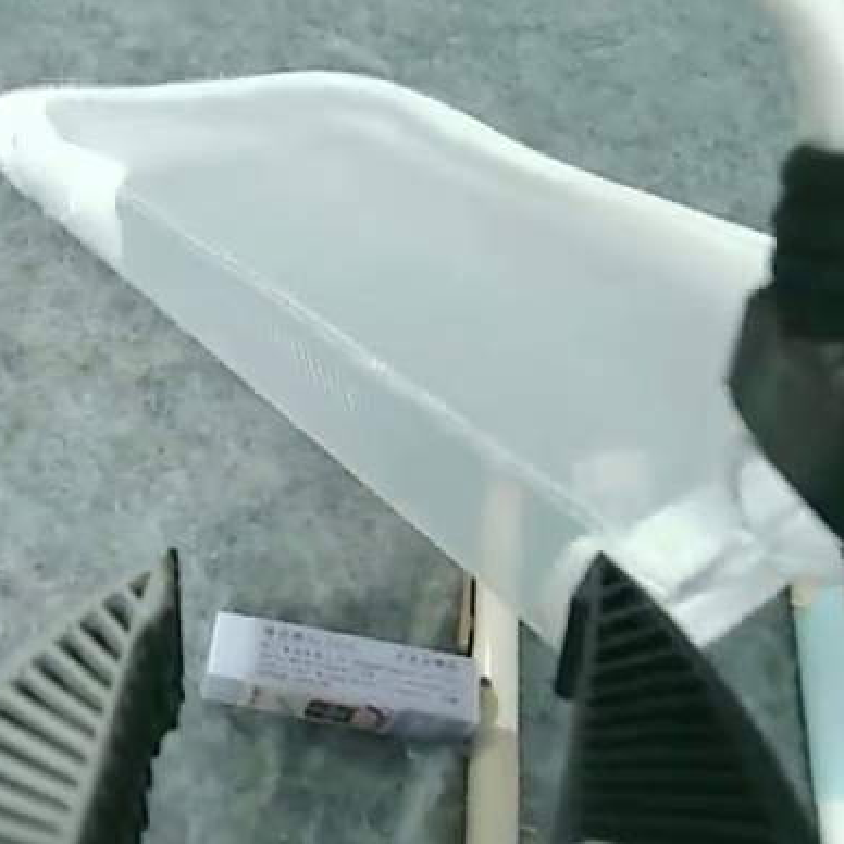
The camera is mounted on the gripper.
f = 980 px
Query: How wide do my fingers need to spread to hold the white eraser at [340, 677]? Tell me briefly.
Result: 1.9 cm wide.
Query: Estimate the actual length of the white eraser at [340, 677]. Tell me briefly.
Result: around 5.8 cm
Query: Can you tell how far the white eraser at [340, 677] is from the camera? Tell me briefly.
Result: Somewhere near 20.4 cm.
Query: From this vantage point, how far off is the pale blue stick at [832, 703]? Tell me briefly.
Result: Maybe 22.1 cm.
